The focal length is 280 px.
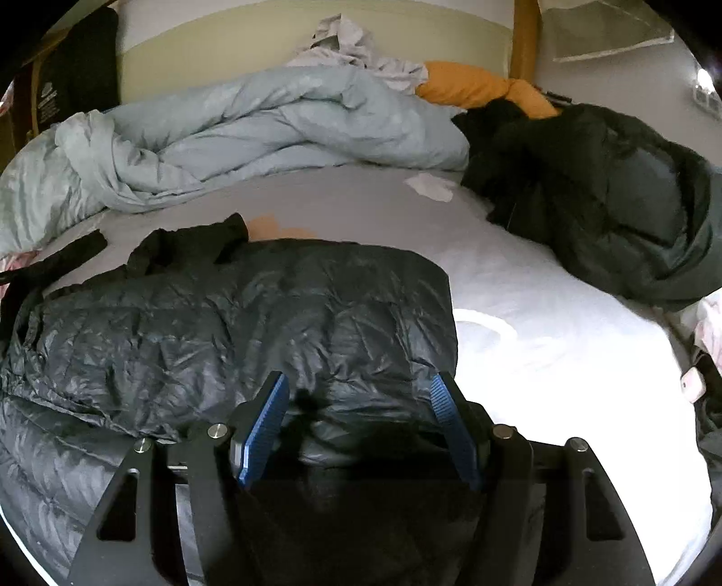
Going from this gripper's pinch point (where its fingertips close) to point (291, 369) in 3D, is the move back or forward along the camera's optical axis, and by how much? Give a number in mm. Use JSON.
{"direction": "forward", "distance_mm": 28}

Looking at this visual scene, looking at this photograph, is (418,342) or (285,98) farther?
(285,98)

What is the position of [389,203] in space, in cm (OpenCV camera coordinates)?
(4.6, -16.0, 42.0)

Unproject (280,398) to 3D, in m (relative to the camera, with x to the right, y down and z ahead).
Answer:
(-0.031, 0.037, 0.102)

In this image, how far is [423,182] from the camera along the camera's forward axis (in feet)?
1.646

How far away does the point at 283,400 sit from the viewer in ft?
0.347

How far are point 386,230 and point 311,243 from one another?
0.421 ft

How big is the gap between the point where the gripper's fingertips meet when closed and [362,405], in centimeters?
2.4

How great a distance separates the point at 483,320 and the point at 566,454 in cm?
19.1

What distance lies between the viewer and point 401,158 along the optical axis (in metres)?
0.526

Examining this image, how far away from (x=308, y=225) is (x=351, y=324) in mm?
239

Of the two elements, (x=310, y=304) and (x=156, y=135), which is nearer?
(x=310, y=304)

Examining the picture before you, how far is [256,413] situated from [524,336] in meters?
0.234

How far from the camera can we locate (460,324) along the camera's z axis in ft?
0.769

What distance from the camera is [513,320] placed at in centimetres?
23.8

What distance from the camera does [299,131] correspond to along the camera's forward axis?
49.5 centimetres

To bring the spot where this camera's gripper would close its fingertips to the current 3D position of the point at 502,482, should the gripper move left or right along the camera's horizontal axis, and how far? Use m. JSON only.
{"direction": "right", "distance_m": 0.034}

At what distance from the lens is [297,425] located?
13.8 cm

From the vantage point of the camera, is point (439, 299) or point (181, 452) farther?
point (439, 299)

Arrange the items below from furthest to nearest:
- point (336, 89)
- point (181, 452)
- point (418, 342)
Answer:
1. point (336, 89)
2. point (418, 342)
3. point (181, 452)

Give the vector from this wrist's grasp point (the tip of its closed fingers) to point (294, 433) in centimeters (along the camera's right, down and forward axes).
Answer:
(-3.6, 3.3, 0.5)

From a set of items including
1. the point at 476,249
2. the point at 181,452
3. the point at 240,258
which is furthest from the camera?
the point at 476,249

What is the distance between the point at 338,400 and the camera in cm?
14.6

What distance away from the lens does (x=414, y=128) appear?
1.613 feet

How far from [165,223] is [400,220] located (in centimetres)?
40.4

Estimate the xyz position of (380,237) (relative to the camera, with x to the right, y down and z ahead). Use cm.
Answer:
(2.6, -8.4, 34.4)

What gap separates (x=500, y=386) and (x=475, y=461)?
14.6 cm
